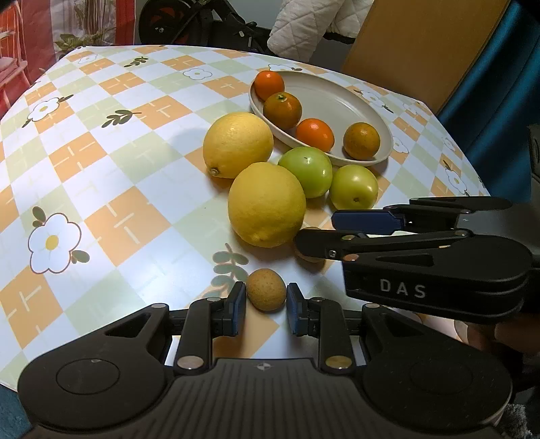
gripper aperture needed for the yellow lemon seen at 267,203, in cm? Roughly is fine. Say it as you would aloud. five centimetres
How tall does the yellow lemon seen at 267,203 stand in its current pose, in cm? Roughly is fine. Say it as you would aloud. five centimetres
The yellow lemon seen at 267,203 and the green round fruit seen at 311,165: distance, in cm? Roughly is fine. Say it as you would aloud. seven centimetres
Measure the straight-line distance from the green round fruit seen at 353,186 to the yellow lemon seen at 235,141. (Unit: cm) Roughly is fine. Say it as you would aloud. ten centimetres
